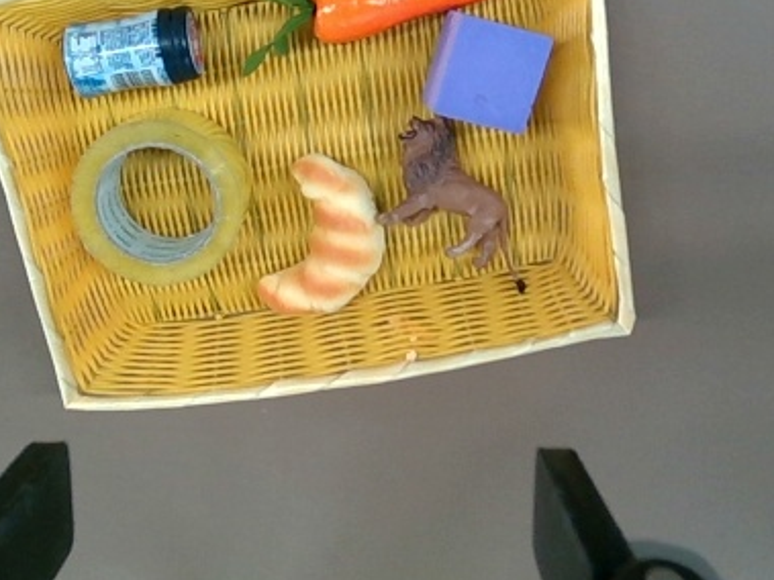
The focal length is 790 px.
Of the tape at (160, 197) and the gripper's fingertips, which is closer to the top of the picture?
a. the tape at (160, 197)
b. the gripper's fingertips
a
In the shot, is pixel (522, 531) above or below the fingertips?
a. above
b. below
b
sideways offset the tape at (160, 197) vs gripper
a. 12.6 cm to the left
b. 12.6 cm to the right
a
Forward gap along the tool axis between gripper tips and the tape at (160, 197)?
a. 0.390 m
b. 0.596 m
a
